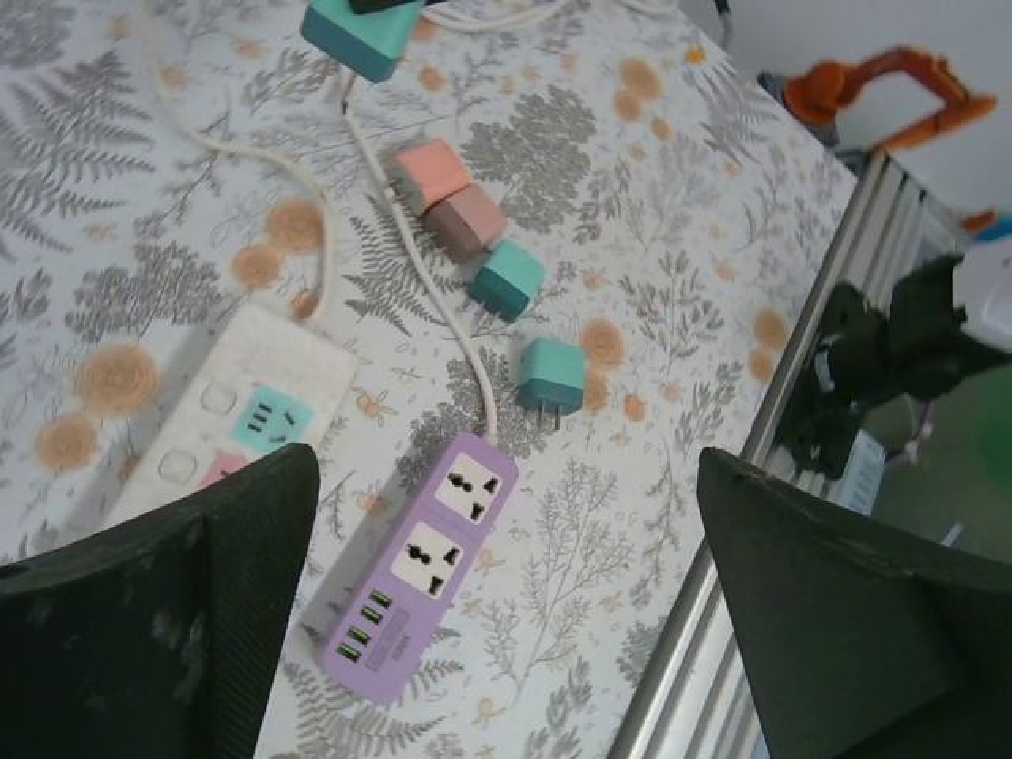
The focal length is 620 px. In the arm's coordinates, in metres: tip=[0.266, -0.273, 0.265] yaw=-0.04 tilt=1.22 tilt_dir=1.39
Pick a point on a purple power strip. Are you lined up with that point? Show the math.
Purple power strip: pixel (396, 607)
Spot straight below the gripper: (360, 536)
Gap right in the image ≈ 0.019 m
Gap up in the image ≈ -0.040 m
Image right, in the arm's axes = (cos(yaw), sin(yaw)) = (cos(-0.04), sin(-0.04)) = (0.999, -0.040)
Image up, in the arm's axes = (-sin(yaw), cos(yaw)) = (0.040, 0.999)
Move = gap right · image right + gap up · image up = 0.019 · (0.999, -0.040) + (-0.040) · (0.040, 0.999) = (0.017, -0.041) m
New position = tip + move = (0.266, -0.273) + (0.017, -0.041) = (0.283, -0.314) m
Distance to move = √(0.017² + (-0.041)²) = 0.044 m
Lined up (within 0.02 m)? 0.044 ≥ 0.02, so no
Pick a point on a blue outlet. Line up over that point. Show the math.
Blue outlet: pixel (272, 419)
Spot straight below the gripper: (360, 536)
Gap right in the image ≈ -0.058 m
Gap up in the image ≈ 0.060 m
Image right, in the arm's axes = (cos(yaw), sin(yaw)) = (cos(-0.04), sin(-0.04)) = (0.999, -0.040)
Image up, in the arm's axes = (-sin(yaw), cos(yaw)) = (0.040, 0.999)
Move = gap right · image right + gap up · image up = -0.058 · (0.999, -0.040) + 0.060 · (0.040, 0.999) = (-0.056, 0.062) m
New position = tip + move = (0.266, -0.273) + (-0.056, 0.062) = (0.210, -0.211) m
Distance to move = √((-0.056)² + 0.062²) = 0.084 m
Lined up before the move (within 0.02 m)? 0.084 ≥ 0.02, so no
